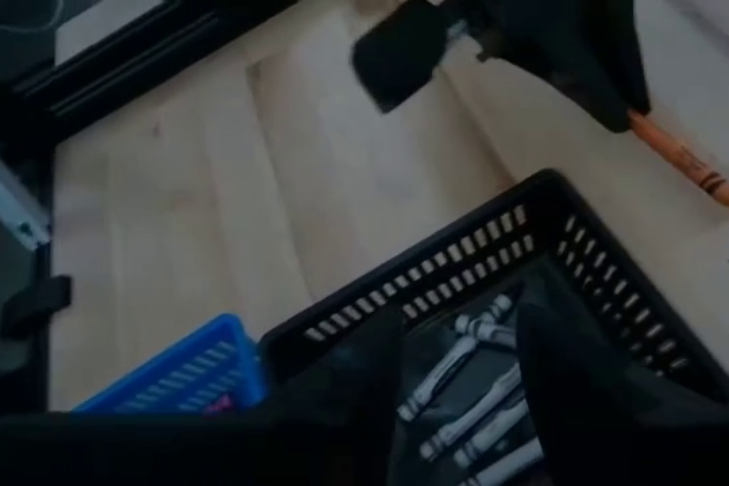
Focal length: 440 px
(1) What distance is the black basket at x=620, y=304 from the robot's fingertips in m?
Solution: 0.102
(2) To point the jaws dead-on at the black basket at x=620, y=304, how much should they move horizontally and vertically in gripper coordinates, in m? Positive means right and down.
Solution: (0.071, 0.031)
